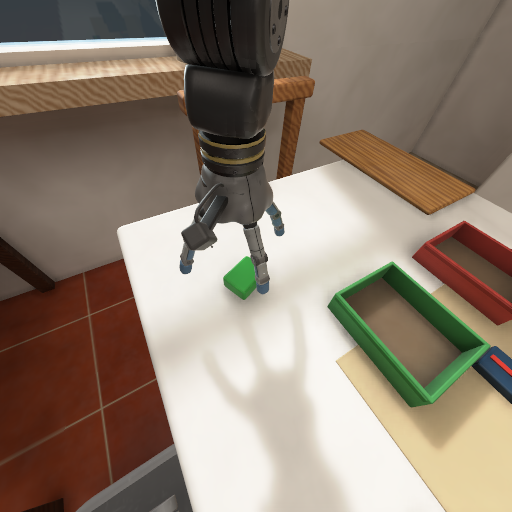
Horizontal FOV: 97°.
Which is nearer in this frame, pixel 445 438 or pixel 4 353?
pixel 445 438

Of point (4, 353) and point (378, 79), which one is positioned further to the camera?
point (378, 79)

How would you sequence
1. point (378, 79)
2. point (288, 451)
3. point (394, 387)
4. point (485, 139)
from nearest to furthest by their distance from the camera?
1. point (288, 451)
2. point (394, 387)
3. point (378, 79)
4. point (485, 139)

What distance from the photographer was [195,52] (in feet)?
0.475

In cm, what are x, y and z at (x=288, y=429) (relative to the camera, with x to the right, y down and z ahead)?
(3.9, 20.6, 26.8)

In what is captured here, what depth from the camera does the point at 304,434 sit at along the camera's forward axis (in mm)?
265

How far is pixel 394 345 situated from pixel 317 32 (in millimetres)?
1356

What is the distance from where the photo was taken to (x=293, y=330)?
0.343m

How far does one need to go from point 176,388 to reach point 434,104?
8.697ft

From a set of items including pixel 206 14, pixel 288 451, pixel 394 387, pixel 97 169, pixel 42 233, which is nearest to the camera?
pixel 206 14

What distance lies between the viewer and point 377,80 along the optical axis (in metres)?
1.398

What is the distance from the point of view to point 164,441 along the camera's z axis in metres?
0.847

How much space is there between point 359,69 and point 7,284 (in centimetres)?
219.1

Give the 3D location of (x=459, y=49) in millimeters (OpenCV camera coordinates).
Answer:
(1417, -1438, 1569)

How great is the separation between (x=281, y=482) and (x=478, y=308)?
0.399m

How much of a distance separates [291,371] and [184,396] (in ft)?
0.465

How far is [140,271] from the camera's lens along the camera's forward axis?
0.398 meters

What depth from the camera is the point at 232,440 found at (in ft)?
0.850

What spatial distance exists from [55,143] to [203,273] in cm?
91.4

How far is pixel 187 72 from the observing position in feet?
0.516

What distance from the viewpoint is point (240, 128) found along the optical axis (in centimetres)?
16.5

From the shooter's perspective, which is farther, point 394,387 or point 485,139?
point 485,139

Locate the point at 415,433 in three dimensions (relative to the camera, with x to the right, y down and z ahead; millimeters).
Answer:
(190, 212, 269)
